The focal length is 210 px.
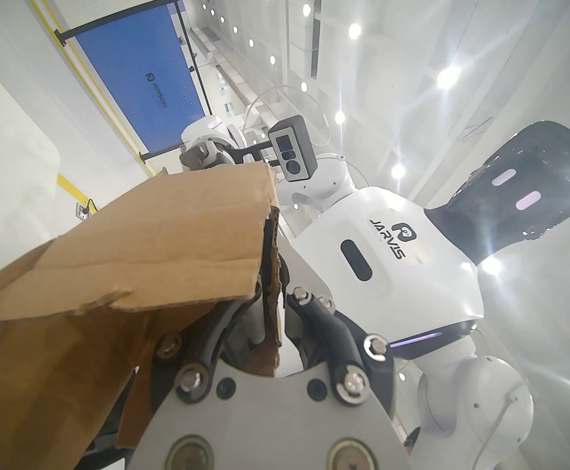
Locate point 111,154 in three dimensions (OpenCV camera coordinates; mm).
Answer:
(-1639, -860, 2097)

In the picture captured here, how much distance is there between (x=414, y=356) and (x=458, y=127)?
4464mm

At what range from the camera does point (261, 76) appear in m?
6.119

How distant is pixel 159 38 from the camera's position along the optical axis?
194.3 cm

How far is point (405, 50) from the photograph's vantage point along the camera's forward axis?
126.65 inches

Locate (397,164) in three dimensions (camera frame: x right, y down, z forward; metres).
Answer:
(2.598, -1.536, 4.337)

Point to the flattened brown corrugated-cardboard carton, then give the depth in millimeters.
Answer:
(147, 239), 74 millimeters

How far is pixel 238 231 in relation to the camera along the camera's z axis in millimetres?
74

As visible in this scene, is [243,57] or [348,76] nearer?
[348,76]

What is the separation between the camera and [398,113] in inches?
152.91

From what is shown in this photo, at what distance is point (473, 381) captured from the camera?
0.847 ft

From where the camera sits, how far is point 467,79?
2774 millimetres

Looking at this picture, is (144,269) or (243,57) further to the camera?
(243,57)

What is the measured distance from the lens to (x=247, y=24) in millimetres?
5245

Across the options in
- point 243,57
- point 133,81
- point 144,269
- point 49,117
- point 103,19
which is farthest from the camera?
point 243,57

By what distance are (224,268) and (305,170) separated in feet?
0.696

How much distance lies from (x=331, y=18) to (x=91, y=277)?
581.8cm

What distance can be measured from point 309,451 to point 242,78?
26.063 feet
